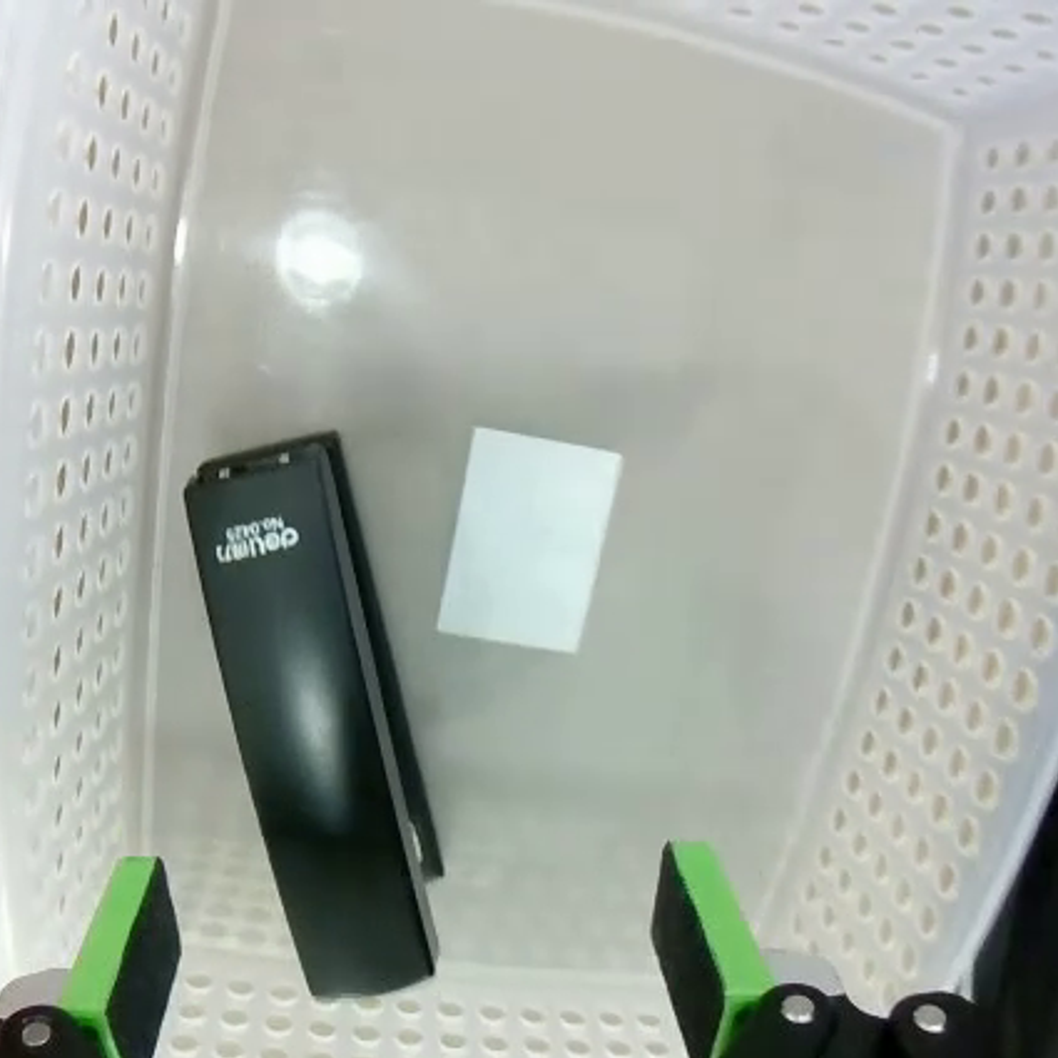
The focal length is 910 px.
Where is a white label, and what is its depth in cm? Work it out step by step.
Location: (536, 496)
Edges: (511, 642), (549, 442)
Size in pixels = √((549 − 511)² + (642 − 442)²) = 204 px
Real size ≈ 4.9 cm
Distance from the camera = focal length × real size / size in pixels = 910 × 4.9 / 204 = 21.9 cm
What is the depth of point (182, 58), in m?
0.170
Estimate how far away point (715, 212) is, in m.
0.186
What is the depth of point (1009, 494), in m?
0.164
